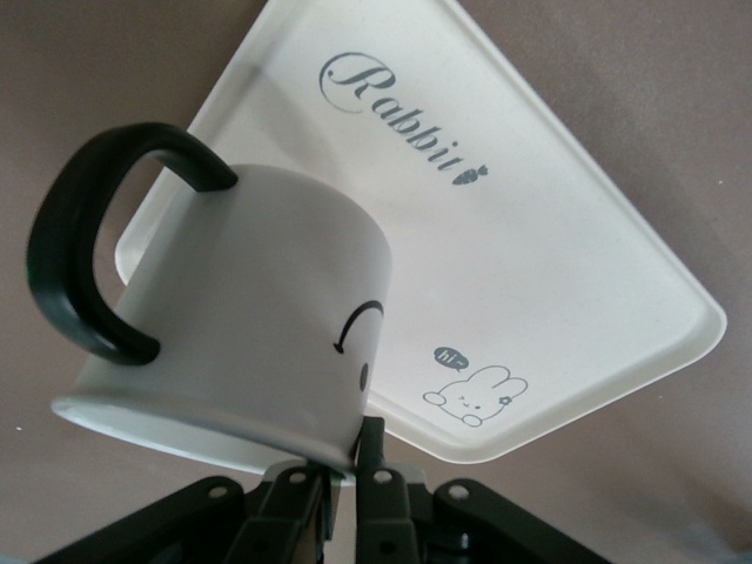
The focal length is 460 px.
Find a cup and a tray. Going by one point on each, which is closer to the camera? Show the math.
Cup: pixel (233, 351), depth ≈ 11.9 cm
Tray: pixel (538, 304), depth ≈ 26.7 cm
Comparison: 11.9 < 26.7
Answer: cup
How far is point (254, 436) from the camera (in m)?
0.116
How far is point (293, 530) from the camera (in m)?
0.090
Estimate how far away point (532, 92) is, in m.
0.191
